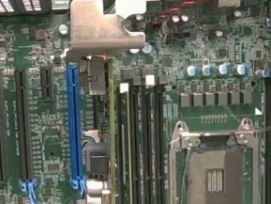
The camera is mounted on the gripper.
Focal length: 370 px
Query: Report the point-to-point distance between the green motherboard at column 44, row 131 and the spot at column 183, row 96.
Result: approx. 4.6 inches
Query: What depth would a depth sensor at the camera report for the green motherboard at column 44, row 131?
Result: approx. 11.5 inches
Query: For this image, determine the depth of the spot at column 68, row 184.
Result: approx. 11.7 inches
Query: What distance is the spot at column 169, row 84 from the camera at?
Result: approx. 12.3 inches
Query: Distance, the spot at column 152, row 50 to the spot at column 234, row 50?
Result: approx. 2.7 inches
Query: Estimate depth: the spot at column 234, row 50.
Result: approx. 12.7 inches
